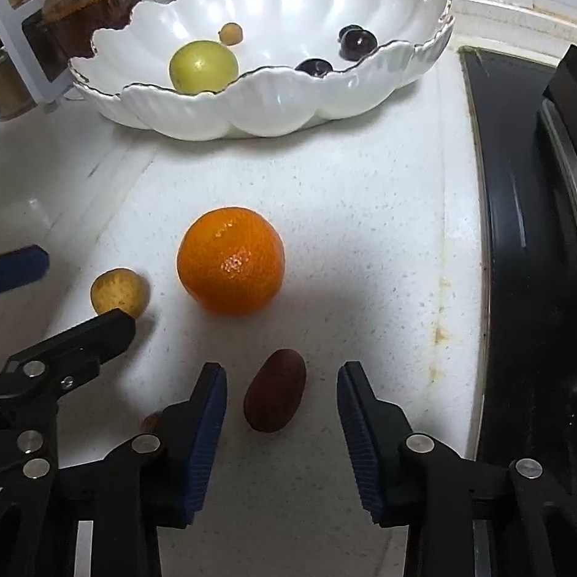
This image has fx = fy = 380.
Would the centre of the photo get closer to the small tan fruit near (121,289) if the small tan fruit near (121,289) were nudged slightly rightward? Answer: yes
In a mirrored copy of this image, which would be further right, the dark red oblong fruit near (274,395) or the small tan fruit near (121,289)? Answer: the small tan fruit
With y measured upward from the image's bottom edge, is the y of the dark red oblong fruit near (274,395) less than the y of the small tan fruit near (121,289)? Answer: yes
